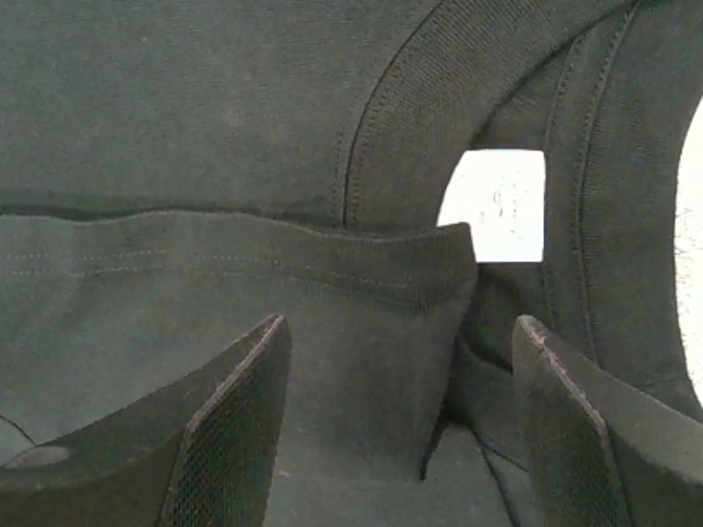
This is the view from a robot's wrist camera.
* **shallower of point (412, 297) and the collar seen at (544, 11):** The collar seen at (544, 11)
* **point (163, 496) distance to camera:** 7.5 cm
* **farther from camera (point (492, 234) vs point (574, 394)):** Point (492, 234)
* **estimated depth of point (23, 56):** 20.1 cm
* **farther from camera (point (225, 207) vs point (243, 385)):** Point (225, 207)
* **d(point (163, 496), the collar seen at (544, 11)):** 13.2 cm
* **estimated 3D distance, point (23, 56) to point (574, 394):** 18.2 cm
